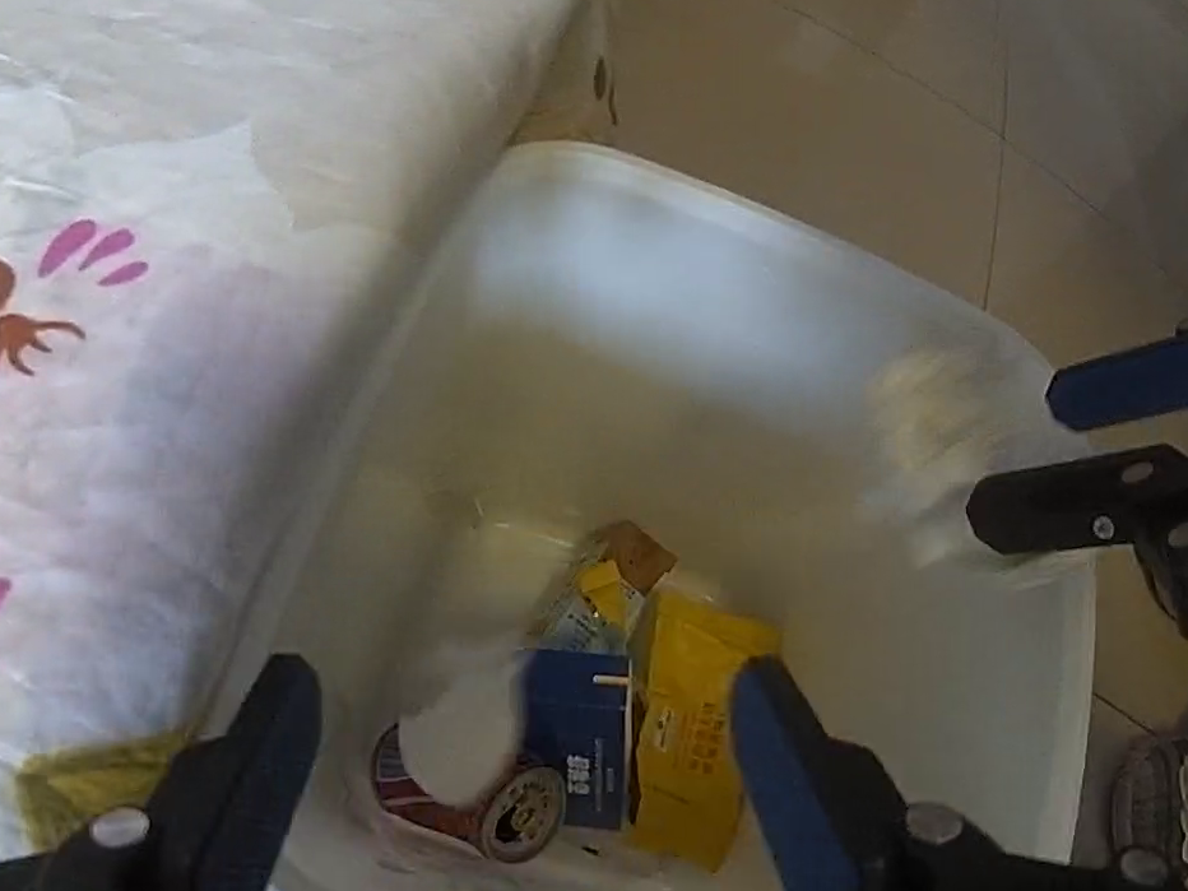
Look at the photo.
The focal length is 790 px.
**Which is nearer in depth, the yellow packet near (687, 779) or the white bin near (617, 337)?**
The white bin.

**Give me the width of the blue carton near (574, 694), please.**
47 mm.

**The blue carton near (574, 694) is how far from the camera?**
326 mm.

